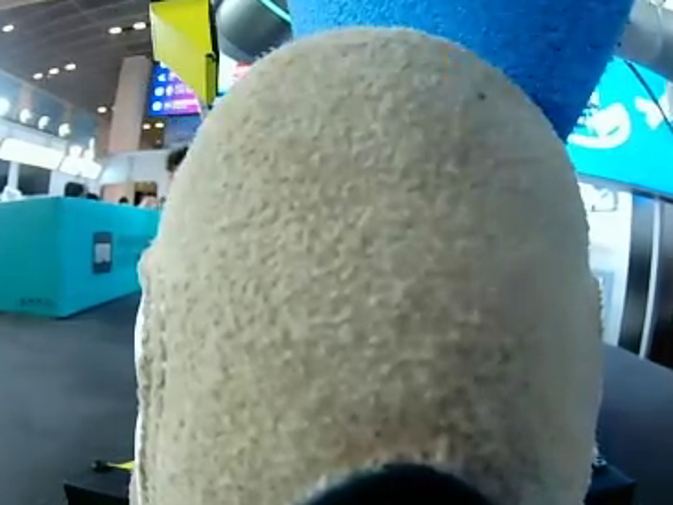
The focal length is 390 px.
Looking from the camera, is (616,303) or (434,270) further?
(616,303)

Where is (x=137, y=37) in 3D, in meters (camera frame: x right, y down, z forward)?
(-3.042, -3.376, 4.774)

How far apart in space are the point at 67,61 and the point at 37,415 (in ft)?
23.286

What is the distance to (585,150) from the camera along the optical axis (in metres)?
1.355

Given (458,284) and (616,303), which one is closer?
(458,284)

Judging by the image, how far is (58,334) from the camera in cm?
30.8

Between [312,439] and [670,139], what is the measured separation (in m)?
2.064

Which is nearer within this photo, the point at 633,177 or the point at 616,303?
the point at 633,177

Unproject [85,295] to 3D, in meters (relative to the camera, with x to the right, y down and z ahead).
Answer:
(-0.317, 0.046, 0.418)

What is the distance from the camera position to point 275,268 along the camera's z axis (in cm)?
5.5

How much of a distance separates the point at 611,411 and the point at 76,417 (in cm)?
33.0

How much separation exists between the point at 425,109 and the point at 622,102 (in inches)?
74.83

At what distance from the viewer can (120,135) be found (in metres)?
4.787

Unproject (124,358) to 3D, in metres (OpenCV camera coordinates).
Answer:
(-0.170, 0.080, 0.270)

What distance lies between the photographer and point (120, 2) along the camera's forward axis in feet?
13.843

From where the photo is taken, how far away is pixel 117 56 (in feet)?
15.698

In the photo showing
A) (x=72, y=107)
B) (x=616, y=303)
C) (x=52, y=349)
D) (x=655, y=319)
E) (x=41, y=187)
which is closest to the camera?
(x=52, y=349)

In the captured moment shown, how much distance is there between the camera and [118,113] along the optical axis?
15.662 ft

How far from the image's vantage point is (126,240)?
53.6cm

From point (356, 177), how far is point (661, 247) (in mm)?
2158

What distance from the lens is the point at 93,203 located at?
431 millimetres

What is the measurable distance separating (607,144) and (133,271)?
174.2cm

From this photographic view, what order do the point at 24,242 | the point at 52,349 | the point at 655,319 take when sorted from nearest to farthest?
the point at 52,349
the point at 24,242
the point at 655,319
